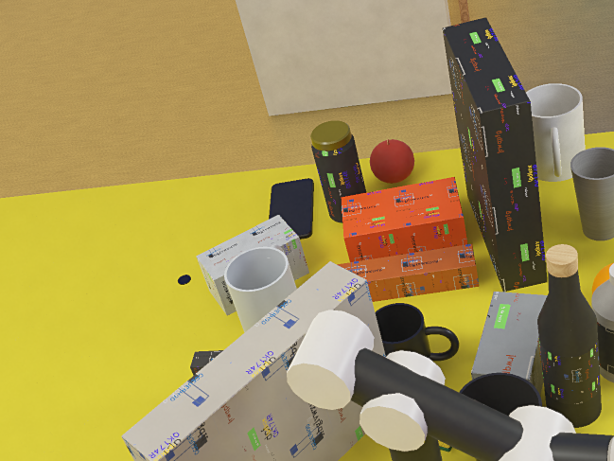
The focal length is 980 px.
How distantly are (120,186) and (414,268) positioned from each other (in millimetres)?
603

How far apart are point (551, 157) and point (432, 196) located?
18.4 centimetres

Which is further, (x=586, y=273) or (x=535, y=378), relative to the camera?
(x=586, y=273)

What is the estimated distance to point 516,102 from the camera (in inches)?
43.37

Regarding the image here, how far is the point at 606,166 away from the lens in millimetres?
1289

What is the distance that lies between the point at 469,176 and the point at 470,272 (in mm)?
148

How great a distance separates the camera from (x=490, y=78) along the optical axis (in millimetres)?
1151

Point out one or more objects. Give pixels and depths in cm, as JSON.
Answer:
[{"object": "box", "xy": [418, 273], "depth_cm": 128.1}, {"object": "phone", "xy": [294, 204], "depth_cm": 150.3}, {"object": "jar", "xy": [337, 165], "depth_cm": 137.9}]

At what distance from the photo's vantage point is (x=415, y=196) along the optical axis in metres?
1.37

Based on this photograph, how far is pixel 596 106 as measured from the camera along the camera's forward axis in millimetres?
2704

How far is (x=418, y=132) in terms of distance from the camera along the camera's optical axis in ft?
9.18

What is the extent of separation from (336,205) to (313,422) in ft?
1.43

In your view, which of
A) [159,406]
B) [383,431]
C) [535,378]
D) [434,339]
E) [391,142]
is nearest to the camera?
[383,431]

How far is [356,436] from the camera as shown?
3.727 ft

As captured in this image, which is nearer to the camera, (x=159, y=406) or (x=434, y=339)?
(x=159, y=406)

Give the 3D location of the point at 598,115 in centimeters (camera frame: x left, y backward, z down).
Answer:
(-78.8, -266.9, -31.0)

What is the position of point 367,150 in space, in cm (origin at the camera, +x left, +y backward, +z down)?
(-17.1, -278.2, -22.5)

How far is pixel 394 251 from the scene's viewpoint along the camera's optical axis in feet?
4.44
